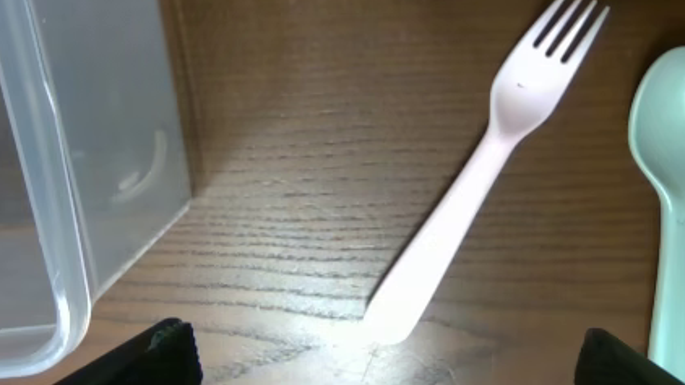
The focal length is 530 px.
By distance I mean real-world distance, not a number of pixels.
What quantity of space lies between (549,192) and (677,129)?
5.2 cm

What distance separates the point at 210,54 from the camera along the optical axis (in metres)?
0.213

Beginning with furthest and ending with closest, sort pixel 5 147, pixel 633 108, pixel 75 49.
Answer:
pixel 5 147
pixel 75 49
pixel 633 108

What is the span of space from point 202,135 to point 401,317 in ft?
0.379

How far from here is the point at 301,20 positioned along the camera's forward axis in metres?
0.204

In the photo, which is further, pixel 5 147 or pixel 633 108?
pixel 5 147

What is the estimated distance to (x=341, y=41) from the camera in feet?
0.671

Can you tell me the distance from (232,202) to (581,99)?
0.149 meters

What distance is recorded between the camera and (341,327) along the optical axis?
0.239 m

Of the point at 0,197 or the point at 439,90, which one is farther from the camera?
the point at 0,197

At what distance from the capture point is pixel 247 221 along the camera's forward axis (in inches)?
9.09

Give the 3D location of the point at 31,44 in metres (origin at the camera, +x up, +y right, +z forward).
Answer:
(0.032, -0.067, 0.118)

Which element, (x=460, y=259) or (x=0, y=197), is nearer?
(x=460, y=259)

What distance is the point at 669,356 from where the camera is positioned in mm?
214

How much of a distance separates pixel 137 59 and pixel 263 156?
6.3 cm

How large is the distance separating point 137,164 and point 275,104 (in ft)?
0.214

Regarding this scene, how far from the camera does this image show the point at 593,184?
206 mm

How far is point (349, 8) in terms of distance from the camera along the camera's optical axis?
0.201 meters

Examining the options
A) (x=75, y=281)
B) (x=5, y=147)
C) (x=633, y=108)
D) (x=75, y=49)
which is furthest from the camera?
(x=5, y=147)

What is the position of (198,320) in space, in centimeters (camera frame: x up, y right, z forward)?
(-5.8, -6.5, 24.8)

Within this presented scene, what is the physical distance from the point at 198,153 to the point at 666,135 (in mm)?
185

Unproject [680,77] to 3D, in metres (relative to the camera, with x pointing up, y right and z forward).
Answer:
(0.042, 0.122, 0.180)

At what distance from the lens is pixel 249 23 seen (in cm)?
20.8
